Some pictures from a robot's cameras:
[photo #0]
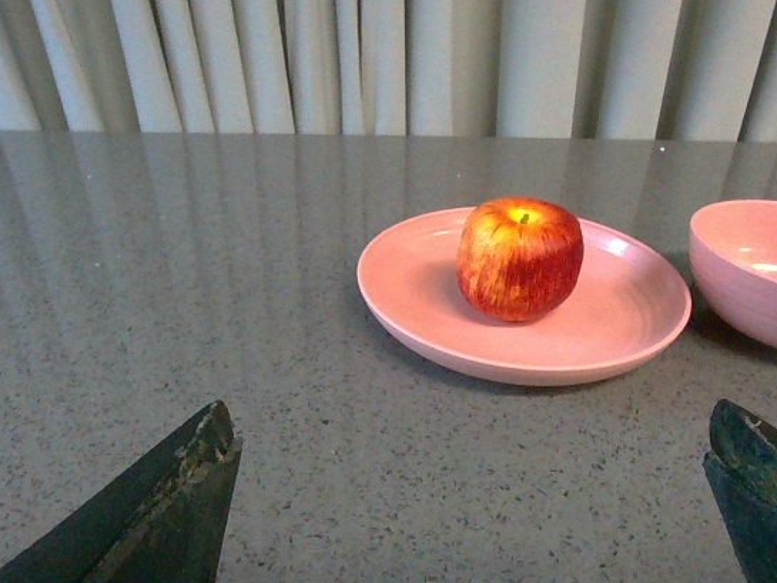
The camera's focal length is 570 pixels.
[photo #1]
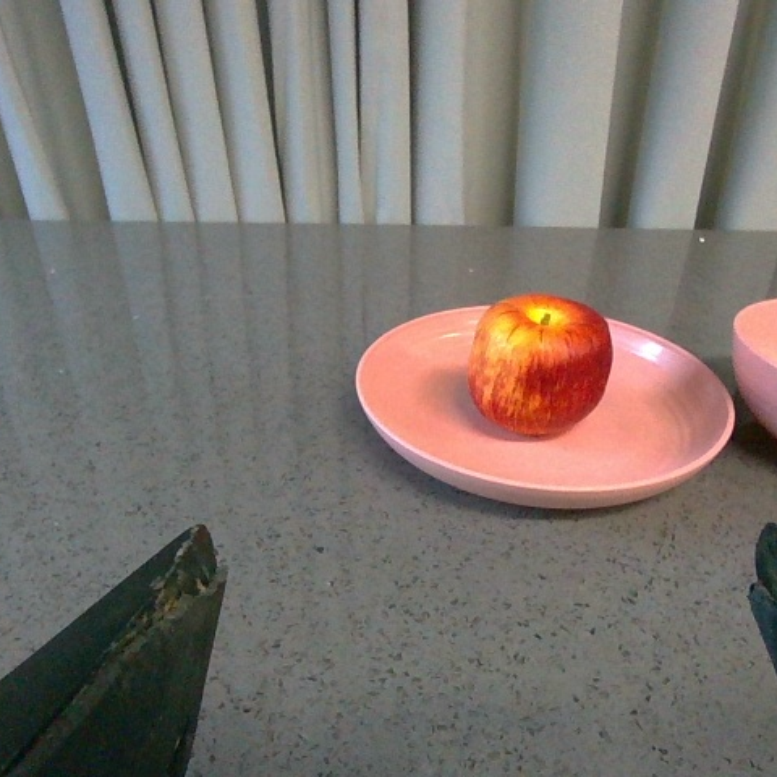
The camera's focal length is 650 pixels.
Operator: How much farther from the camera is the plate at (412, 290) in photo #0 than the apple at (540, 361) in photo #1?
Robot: 0.062m
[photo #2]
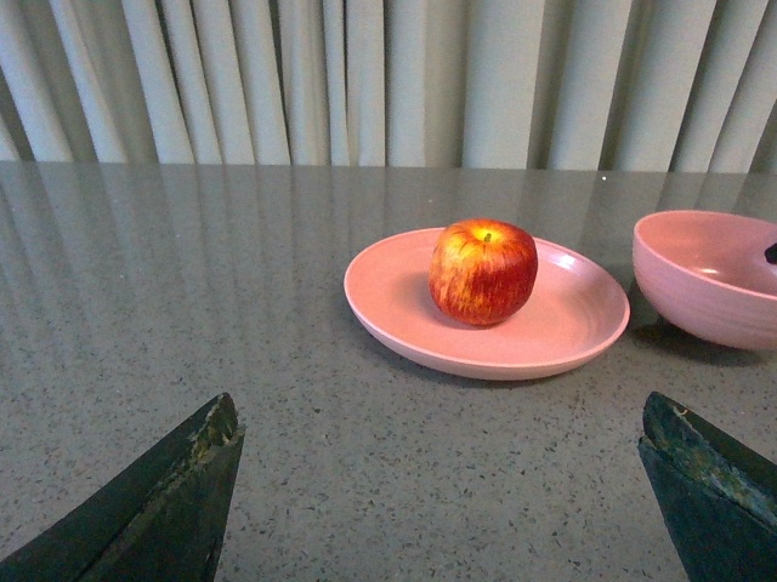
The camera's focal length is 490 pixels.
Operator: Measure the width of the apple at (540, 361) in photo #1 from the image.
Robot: about 0.067m
